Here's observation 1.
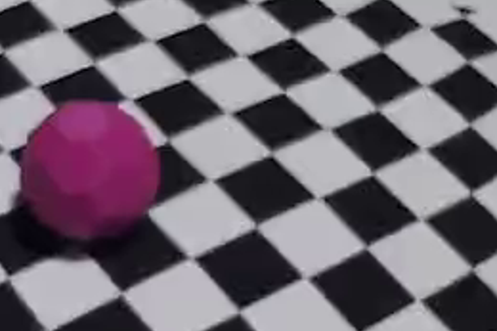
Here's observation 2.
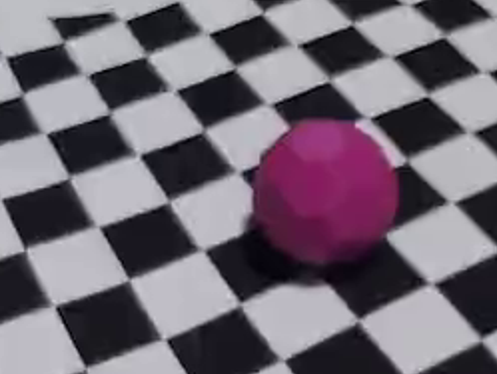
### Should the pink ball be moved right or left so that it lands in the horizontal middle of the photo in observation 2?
left

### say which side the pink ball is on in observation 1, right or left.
left

